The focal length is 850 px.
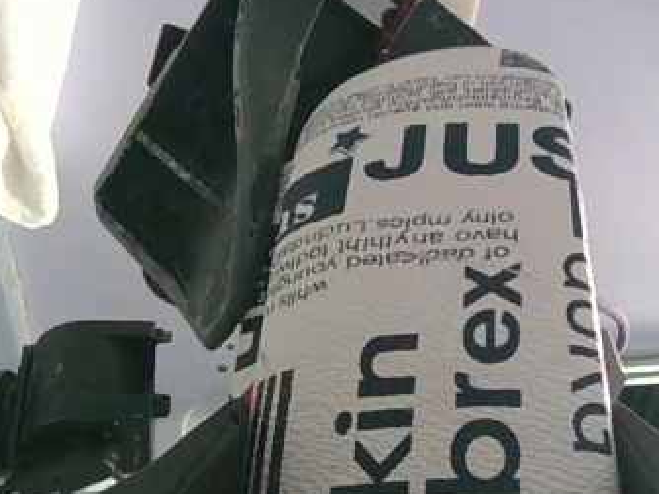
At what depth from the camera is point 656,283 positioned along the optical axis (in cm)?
89.9

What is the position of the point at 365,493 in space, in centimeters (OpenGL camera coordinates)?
(0.5, -3.5, -11.8)

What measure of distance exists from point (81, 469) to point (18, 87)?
286 millimetres

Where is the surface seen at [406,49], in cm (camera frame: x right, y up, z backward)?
(2.4, 5.8, -25.4)

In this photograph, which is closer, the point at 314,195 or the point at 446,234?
the point at 446,234

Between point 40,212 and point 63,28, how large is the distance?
0.137 m

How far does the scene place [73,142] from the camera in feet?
2.450

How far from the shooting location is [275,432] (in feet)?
0.433

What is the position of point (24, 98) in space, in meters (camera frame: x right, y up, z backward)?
(-0.208, 0.101, -0.625)

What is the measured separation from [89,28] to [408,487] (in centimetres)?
64.6

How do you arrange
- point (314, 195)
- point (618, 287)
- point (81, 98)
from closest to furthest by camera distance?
point (314, 195), point (81, 98), point (618, 287)

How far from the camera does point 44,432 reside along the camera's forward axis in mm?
458

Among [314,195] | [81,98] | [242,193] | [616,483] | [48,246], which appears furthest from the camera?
[48,246]

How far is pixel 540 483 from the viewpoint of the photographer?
113mm

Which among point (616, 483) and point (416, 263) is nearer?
point (616, 483)

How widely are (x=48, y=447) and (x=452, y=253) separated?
0.378 meters

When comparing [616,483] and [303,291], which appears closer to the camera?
[616,483]

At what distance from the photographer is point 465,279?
5.41 inches

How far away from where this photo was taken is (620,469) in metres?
0.115

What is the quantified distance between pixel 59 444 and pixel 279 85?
1.039ft

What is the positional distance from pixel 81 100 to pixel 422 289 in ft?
2.102

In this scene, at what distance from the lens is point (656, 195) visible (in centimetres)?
83.7

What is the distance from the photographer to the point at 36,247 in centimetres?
79.6
